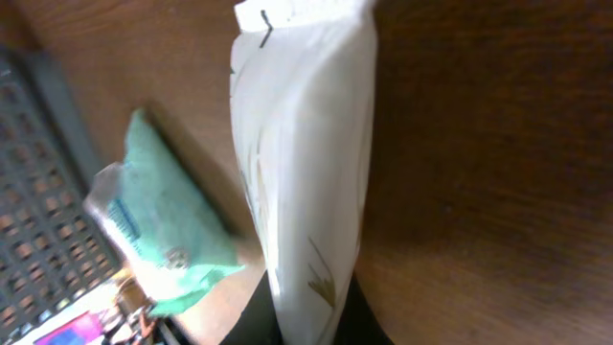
(1) Depth to the point at (556, 128), please.
A: 5cm B: 8cm
Solution: A
(2) Depth to the point at (329, 235), please.
A: 7cm B: 29cm C: 14cm D: 3cm
Solution: A
(3) Depth to the point at (311, 178), please.
A: 3cm B: 7cm
Solution: B
(4) Depth to the point at (432, 142), please.
A: 7cm B: 21cm C: 4cm D: 12cm
Solution: A
(5) Depth to the point at (155, 31), please.
A: 5cm B: 15cm C: 8cm
Solution: B
(6) Depth to the point at (180, 115), please.
A: 17cm B: 32cm
Solution: A
(7) How far is the point at (520, 244) from me, looking through this camera?
A: 9cm B: 5cm C: 7cm
Solution: C
(8) need distance the point at (556, 128) to the point at (432, 142)
Round it.
Solution: 2cm
